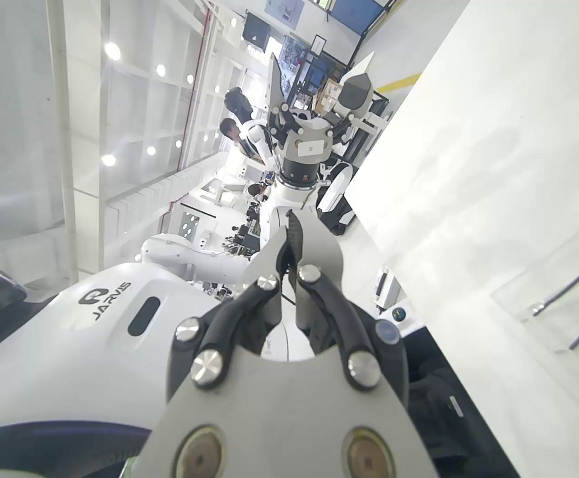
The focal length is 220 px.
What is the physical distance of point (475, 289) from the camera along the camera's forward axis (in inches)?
9.45

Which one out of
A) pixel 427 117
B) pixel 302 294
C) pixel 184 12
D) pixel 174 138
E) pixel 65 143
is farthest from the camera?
pixel 174 138

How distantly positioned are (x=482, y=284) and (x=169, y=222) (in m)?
6.757

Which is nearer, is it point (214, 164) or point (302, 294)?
point (302, 294)

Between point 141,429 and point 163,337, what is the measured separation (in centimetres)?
10.4

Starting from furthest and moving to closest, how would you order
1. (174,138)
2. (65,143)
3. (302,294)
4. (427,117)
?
(174,138), (65,143), (427,117), (302,294)

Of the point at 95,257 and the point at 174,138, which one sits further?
the point at 174,138

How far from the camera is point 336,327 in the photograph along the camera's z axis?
0.071m

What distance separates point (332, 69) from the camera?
3.690m

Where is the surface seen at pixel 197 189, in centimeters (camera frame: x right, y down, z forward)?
(-276.9, -117.8, 593.3)

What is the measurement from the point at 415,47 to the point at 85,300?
281.9cm

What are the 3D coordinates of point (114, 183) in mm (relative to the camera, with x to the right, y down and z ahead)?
(-3739, -986, 4206)

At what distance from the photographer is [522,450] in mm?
160

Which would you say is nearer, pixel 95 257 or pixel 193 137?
pixel 95 257

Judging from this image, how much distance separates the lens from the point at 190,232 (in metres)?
6.014

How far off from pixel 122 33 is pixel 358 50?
13.539 ft

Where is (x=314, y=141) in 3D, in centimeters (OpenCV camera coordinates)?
(3.0, -12.1, 27.7)

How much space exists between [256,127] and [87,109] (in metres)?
3.555

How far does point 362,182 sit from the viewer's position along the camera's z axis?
62.3 cm

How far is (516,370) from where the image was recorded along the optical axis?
18.4 centimetres

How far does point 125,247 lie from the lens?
5068mm

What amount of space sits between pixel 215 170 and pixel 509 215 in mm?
6661

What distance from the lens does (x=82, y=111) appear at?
315.7 cm
